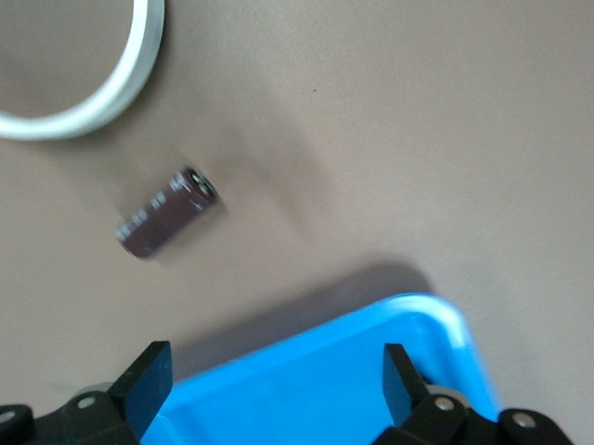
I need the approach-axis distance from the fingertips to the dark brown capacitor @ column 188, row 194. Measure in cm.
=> 5.6 centimeters
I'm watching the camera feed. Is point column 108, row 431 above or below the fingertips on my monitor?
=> Below
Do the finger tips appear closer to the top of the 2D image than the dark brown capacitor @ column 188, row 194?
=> No
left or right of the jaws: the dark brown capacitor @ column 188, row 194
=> Left
